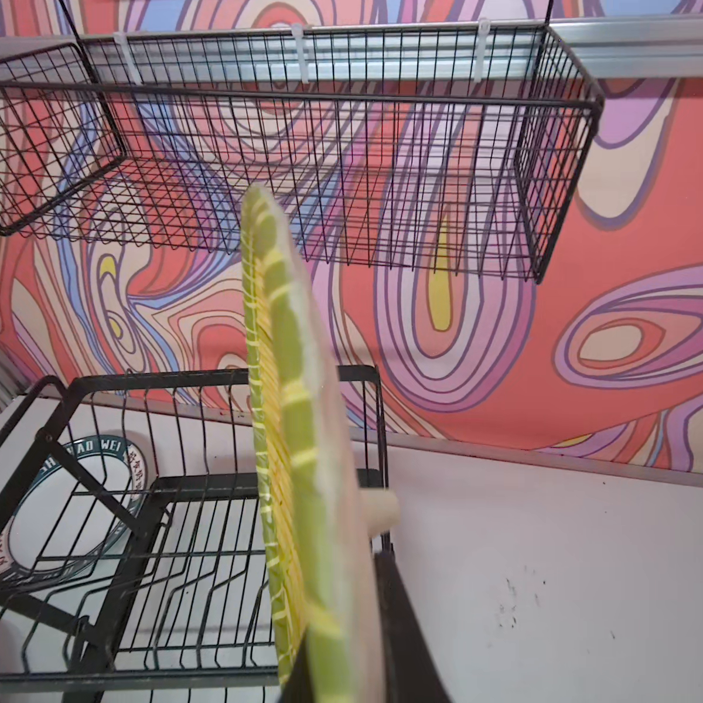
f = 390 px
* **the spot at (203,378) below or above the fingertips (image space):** above
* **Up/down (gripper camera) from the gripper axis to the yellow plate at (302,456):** up
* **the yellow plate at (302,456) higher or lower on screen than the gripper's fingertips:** higher
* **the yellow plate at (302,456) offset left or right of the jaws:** left 0.008 meters
